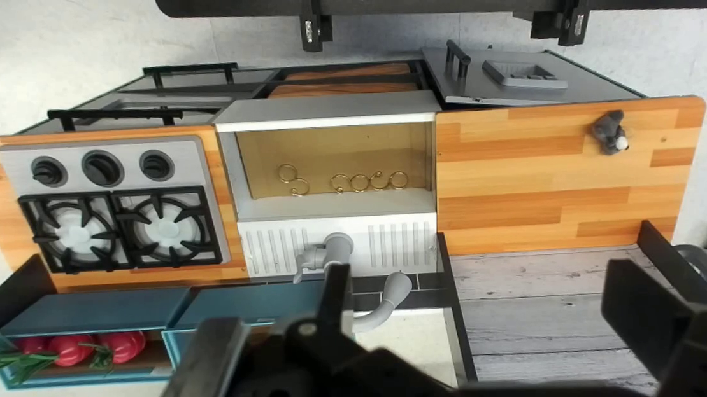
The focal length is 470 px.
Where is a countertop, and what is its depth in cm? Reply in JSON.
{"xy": [506, 172], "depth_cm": 77.2}
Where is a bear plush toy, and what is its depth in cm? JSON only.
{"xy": [611, 133], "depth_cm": 72.2}
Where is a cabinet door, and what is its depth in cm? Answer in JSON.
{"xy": [525, 77], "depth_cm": 86.1}
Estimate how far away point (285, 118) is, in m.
0.74
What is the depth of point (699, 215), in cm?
154.5
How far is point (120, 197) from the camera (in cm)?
75.6
